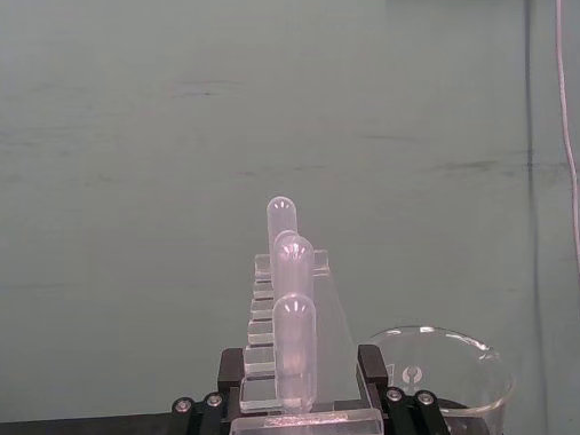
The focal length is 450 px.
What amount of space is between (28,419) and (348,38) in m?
0.87

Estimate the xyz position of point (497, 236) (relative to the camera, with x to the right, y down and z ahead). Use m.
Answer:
(0.358, 0.033, 0.784)

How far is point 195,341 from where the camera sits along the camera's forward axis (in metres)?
0.81

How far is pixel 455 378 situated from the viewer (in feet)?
1.01

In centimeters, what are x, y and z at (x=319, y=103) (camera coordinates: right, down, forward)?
(4.6, -17.6, 69.4)

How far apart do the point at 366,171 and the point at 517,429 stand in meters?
0.65

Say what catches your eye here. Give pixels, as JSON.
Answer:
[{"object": "pipettes", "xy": [294, 334]}]

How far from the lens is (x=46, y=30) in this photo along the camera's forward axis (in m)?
0.63

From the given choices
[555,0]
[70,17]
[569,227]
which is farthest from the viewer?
[569,227]

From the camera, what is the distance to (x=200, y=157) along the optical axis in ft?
2.31

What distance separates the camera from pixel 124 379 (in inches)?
32.14

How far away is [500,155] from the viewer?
0.74 m

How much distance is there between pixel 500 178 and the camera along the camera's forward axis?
2.458 ft

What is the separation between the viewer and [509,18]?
685 mm

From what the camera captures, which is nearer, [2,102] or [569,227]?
[2,102]

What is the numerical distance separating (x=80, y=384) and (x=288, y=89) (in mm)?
637

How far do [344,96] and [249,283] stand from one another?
0.35 meters

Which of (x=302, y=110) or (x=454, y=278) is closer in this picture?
(x=302, y=110)
